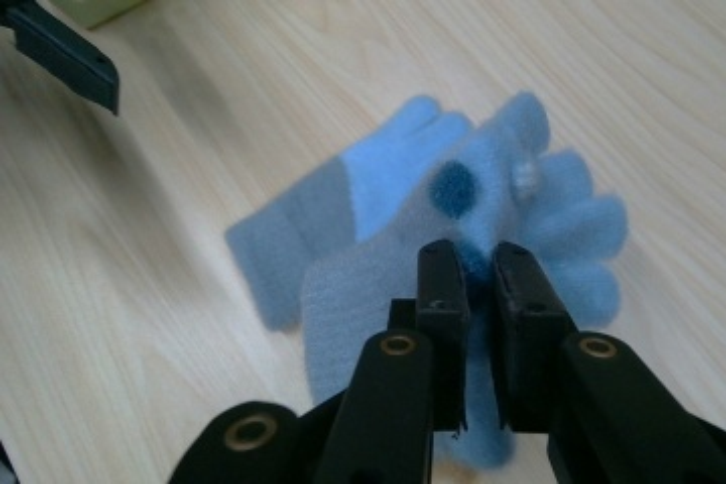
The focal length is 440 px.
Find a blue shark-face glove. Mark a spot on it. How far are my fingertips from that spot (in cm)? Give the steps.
Where the fingertips would meet: pixel (461, 267), depth ≈ 11.2 cm
Blue shark-face glove: pixel (343, 202), depth ≈ 20.5 cm
Ahead = object depth - fingertip depth = 20.5 - 11.2 = 9.3 cm
Right of the fingertips ≈ -4.8 cm
Down from the fingertips ≈ -2.5 cm
Total distance = √(ahead² + right² + down²) = √(9.3² + (-4.8)² + (-2.5)²) = 10.8 cm
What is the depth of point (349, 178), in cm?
20.9
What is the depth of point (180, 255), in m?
0.21
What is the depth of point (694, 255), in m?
0.21
